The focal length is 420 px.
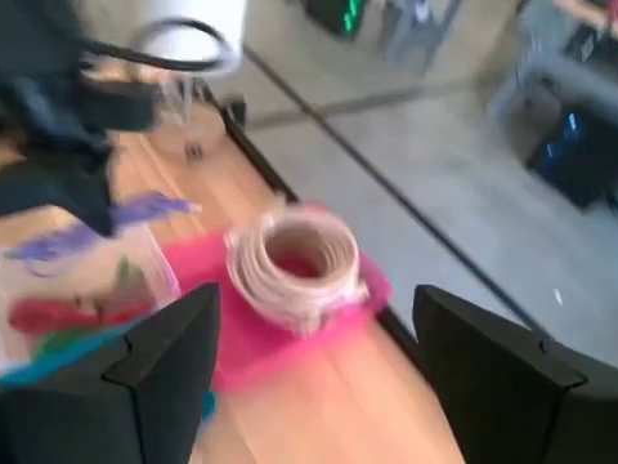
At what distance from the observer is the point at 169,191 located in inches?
26.19

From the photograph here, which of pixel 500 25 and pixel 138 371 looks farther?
pixel 500 25

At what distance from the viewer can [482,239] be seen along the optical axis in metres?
2.159

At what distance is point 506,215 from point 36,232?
7.601 ft

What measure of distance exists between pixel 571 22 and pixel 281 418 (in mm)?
3194

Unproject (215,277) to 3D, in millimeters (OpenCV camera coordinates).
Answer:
(-130, 64, 577)

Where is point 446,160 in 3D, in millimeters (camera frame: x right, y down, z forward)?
(824, -432, 2582)

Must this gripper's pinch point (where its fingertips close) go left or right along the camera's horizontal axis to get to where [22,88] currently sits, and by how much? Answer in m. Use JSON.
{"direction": "left", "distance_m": 0.195}

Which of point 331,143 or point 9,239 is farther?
point 331,143

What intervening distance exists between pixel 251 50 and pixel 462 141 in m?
1.577

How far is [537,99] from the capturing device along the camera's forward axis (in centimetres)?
308.4

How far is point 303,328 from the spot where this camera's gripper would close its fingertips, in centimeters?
38.3

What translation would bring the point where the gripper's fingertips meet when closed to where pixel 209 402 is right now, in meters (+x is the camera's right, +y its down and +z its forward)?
(-0.100, 0.147, 0.289)

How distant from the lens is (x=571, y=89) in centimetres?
266.8

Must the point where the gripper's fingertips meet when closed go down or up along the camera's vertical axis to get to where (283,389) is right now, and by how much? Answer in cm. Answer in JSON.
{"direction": "down", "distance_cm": 16.9}

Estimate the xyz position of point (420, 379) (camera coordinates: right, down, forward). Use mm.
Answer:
(144, 191, 552)

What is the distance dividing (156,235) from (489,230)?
78.49 inches

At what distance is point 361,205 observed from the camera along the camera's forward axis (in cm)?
208.9

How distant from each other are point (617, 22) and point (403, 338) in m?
2.628

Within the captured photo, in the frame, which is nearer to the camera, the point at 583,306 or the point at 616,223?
the point at 583,306

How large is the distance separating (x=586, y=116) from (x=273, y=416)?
105.13 inches

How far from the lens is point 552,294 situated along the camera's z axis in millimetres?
2014

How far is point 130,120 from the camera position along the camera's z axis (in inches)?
12.56

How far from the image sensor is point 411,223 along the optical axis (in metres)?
2.095

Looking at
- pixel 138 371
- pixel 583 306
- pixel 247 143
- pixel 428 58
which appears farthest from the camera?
pixel 428 58

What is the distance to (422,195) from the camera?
227.9 cm

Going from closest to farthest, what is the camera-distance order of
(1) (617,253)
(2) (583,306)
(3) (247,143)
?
1. (3) (247,143)
2. (2) (583,306)
3. (1) (617,253)
